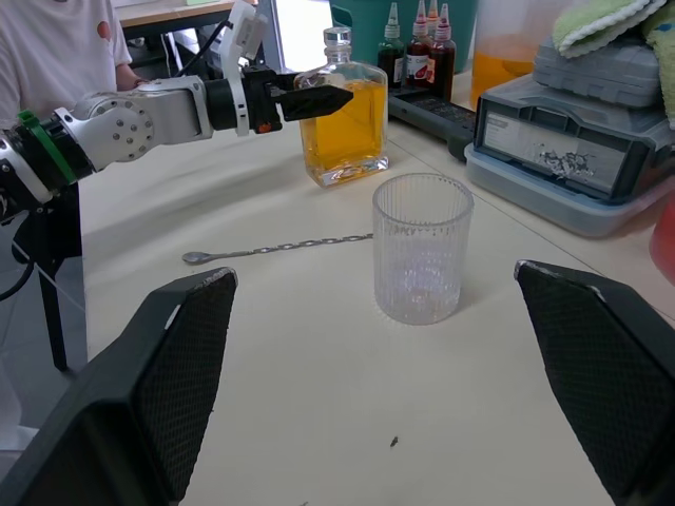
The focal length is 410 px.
Operator: What's the distance from my viewpoint to the spot at x=317, y=213?
Robot: 431 mm
Operator: Find the depth of the spot at x=120, y=255.
Robot: 390 mm
Operator: The spot at x=102, y=324 is how far from the camera?
Robot: 322 mm
